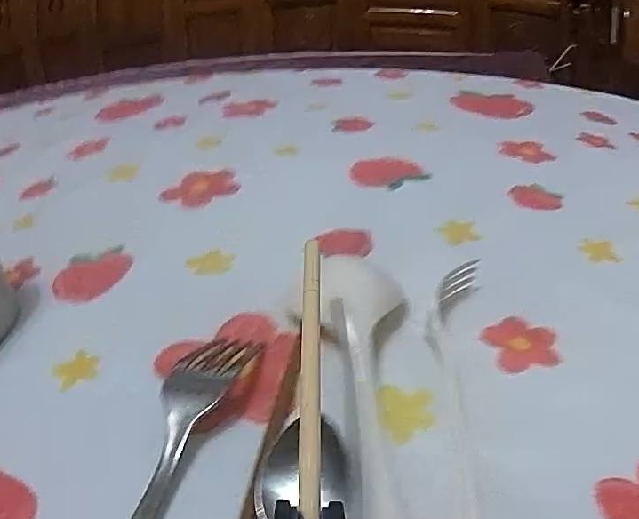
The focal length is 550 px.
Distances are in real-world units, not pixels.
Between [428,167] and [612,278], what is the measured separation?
0.15 metres

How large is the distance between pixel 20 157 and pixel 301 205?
0.35m

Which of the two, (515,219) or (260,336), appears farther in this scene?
(515,219)

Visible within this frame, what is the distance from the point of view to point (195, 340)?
0.24 meters

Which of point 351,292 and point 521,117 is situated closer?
point 351,292

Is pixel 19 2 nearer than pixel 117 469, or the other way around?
pixel 117 469

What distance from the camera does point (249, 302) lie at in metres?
0.26

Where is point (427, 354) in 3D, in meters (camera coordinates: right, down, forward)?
(0.045, 0.039, 0.223)

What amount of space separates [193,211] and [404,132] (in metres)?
0.18

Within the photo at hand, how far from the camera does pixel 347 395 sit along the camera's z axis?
0.21m

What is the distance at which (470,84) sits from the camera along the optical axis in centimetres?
54.9

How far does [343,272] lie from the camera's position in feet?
0.79

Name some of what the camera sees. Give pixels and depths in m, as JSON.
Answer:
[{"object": "dark chopstick", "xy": [267, 444], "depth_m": 0.189}, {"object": "white spoon", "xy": [365, 355], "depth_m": 0.211}, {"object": "metal spoon", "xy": [334, 462], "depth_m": 0.178}, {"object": "white cloth", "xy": [623, 284], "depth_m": 0.256}, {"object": "white fork", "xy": [450, 338], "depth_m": 0.230}, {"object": "light wooden chopstick", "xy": [309, 364], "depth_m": 0.149}]

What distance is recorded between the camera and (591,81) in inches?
29.72

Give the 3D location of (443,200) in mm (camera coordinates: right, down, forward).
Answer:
(76, -38, 334)

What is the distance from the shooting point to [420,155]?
1.285 feet

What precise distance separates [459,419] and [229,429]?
3.39 inches

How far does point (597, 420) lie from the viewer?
7.34 inches
